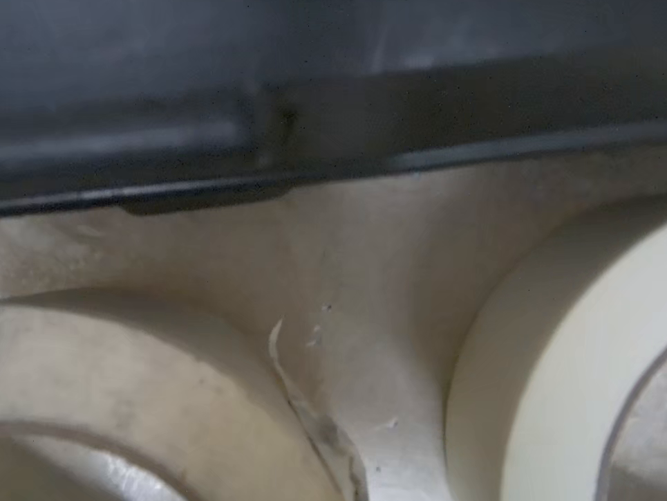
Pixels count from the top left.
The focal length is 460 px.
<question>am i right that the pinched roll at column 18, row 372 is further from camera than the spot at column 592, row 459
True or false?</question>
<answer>false</answer>
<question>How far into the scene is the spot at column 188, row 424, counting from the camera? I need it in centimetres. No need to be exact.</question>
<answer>7 cm</answer>
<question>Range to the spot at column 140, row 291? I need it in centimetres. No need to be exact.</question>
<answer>12 cm</answer>
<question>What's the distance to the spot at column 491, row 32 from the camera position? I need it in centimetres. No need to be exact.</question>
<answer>5 cm</answer>
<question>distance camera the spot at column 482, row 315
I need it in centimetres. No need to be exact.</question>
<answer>12 cm</answer>
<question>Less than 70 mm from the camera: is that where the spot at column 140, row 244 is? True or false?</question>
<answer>false</answer>
